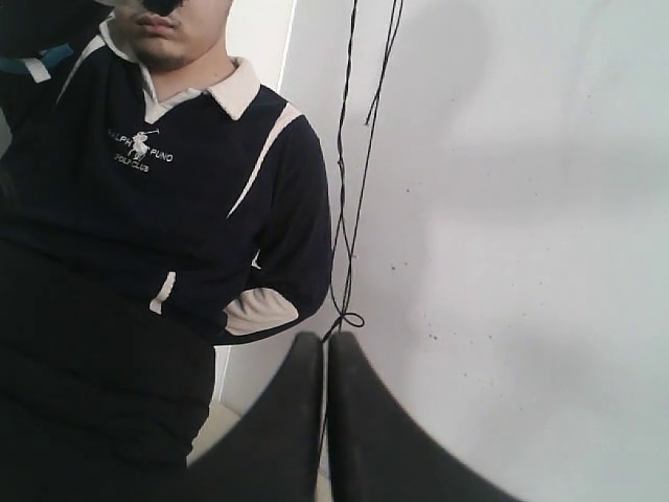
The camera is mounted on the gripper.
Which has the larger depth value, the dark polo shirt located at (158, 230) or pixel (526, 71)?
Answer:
pixel (526, 71)
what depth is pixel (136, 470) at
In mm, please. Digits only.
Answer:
633
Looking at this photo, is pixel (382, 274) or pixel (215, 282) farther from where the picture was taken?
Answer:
pixel (382, 274)
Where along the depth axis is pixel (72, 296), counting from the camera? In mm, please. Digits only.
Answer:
625
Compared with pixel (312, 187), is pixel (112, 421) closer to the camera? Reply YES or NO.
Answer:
YES.
